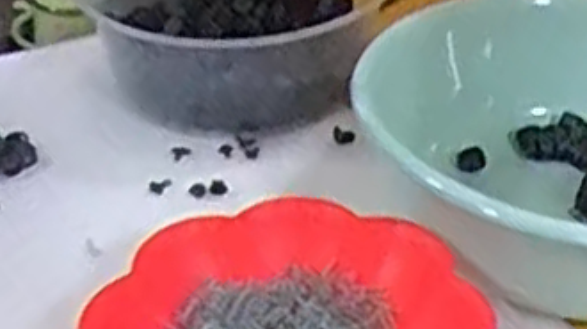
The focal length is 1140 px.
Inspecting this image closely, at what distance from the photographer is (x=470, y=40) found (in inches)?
27.72

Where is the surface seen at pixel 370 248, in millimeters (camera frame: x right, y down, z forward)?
(44, 47, 647)

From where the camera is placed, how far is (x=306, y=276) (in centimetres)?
65.0

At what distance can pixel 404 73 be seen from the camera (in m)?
0.683

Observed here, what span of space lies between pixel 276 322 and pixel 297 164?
196mm

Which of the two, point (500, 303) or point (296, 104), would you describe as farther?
point (296, 104)

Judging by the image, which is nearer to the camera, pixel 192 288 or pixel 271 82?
pixel 192 288

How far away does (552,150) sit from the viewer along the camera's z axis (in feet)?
2.528

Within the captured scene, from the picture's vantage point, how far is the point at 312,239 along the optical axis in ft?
2.164

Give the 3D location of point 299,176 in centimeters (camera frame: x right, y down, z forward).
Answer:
(0.4, 0.9, 79.8)

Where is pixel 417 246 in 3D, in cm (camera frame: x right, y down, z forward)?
(6.7, 4.4, 61.5)

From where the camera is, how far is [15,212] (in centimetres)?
76.4

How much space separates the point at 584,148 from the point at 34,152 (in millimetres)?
369

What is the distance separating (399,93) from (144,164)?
0.178m

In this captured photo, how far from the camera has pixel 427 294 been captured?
602 mm

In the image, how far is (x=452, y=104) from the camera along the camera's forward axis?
721 millimetres

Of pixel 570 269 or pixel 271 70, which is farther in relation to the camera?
pixel 271 70

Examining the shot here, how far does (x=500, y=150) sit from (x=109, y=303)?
29.9cm

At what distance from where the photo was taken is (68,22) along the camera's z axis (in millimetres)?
1191

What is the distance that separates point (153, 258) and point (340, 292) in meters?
0.106

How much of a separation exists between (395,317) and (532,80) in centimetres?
21.3
